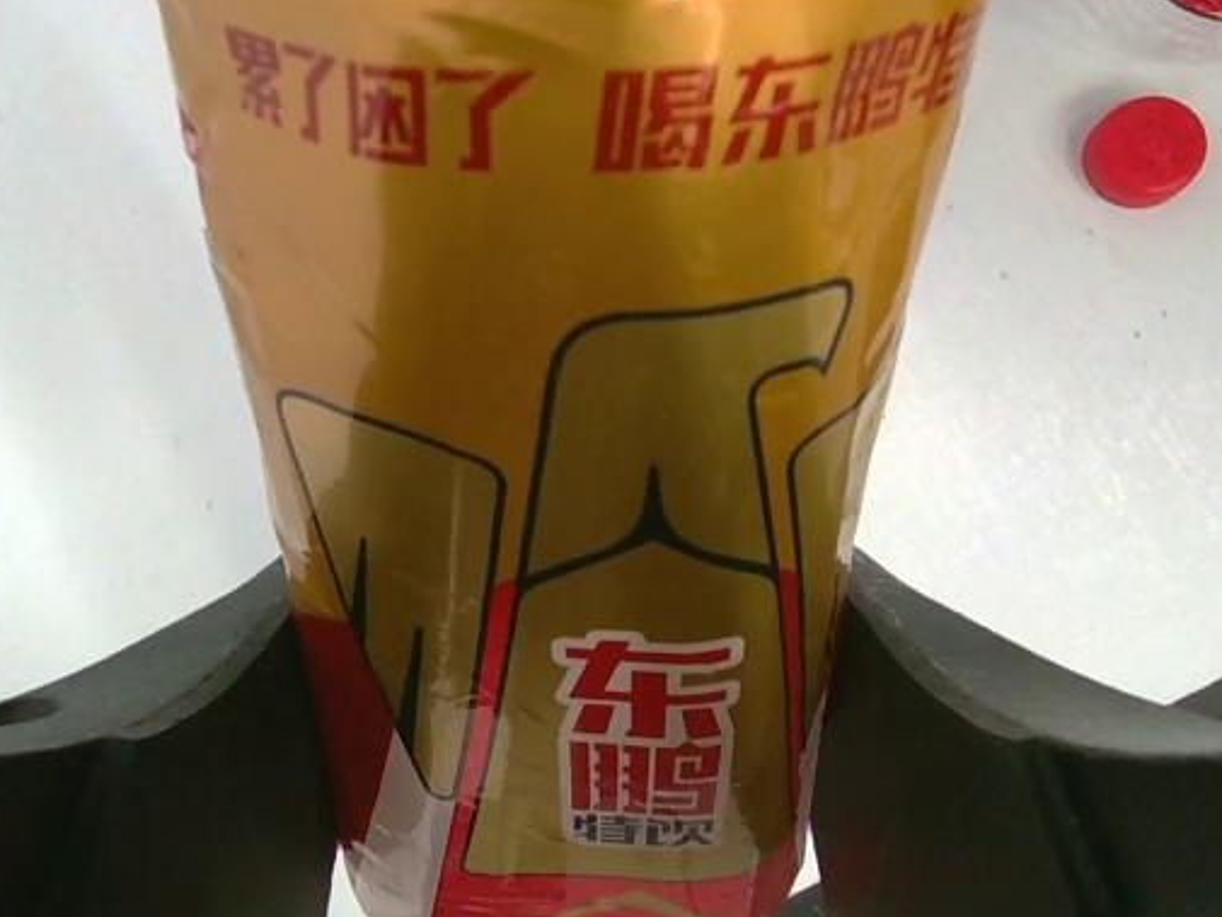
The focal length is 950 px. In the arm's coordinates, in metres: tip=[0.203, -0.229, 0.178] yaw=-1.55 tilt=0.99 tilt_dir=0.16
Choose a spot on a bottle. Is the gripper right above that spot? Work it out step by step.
Bottle: at (567, 127)
Going straight down, the gripper lands at: (582, 538)
Error right in the picture ≈ 0.021 m
Error up in the picture ≈ 0.029 m
Picture right, in the arm's axes = (cos(yaw), sin(yaw)) = (cos(-1.55), sin(-1.55)) = (0.021, -1.000)
Picture up, in the arm's axes = (-sin(yaw), cos(yaw)) = (1.000, 0.021)
Move = error right × picture right + error up × picture up = 0.021 × (0.021, -1.000) + 0.029 × (1.000, 0.021) = (0.029, -0.020) m
New position = tip + move = (0.203, -0.229) + (0.029, -0.020) = (0.232, -0.249) m
Length of the move = √(0.029² + (-0.020)²) = 0.035 m
Lined up (within 0.02 m)? 0.035 ≥ 0.02, so no
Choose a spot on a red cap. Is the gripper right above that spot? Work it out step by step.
Red cap: at (1148, 151)
Going straight down, the gripper lands at: (582, 538)
Error right in the picture ≈ 0.138 m
Error up in the picture ≈ 0.110 m
Picture right, in the arm's axes = (cos(yaw), sin(yaw)) = (cos(-1.55), sin(-1.55)) = (0.021, -1.000)
Picture up, in the arm's axes = (-sin(yaw), cos(yaw)) = (1.000, 0.021)
Move = error right × picture right + error up × picture up = 0.138 × (0.021, -1.000) + 0.110 × (1.000, 0.021) = (0.113, -0.136) m
New position = tip + move = (0.203, -0.229) + (0.113, -0.136) = (0.316, -0.365) m
Length of the move = √(0.113² + (-0.136)²) = 0.177 m
Lined up (within 0.02 m)? 0.177 ≥ 0.02, so no
